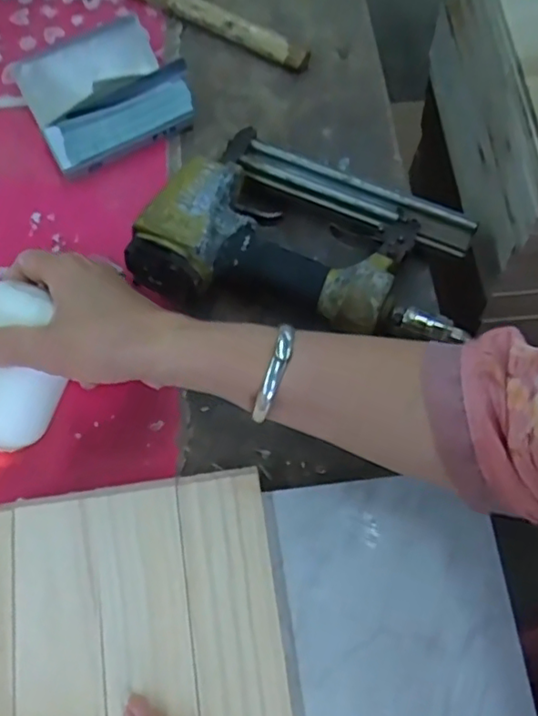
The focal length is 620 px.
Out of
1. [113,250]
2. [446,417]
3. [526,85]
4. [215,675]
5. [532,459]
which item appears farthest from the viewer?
[113,250]

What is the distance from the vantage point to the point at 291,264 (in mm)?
470

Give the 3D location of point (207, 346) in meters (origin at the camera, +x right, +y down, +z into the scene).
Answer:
(-0.036, -0.006, 0.358)

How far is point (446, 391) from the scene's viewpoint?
335 millimetres

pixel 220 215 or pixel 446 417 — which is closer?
pixel 446 417

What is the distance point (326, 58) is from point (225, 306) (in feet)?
0.871

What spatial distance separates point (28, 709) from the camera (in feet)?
1.191

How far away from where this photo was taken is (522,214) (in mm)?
461

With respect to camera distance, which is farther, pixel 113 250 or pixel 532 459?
pixel 113 250

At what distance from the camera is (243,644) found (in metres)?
0.377

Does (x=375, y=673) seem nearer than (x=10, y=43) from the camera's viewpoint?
Yes

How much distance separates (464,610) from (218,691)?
16.6 centimetres

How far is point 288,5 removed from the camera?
628mm

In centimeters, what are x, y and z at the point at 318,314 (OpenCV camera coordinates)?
(3.7, -3.2, 47.6)

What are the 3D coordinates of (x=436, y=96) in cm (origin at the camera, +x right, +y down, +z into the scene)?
(17.2, -26.5, 66.3)

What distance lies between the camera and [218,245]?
46.5 centimetres

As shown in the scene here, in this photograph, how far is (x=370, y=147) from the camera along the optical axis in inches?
21.82

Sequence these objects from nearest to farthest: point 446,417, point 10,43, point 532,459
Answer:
1. point 532,459
2. point 446,417
3. point 10,43

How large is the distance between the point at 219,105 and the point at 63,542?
1.344ft

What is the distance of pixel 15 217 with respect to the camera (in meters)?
0.548

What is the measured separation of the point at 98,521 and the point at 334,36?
487 mm

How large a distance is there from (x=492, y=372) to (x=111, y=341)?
20.9cm

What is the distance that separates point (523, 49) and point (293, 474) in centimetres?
33.7
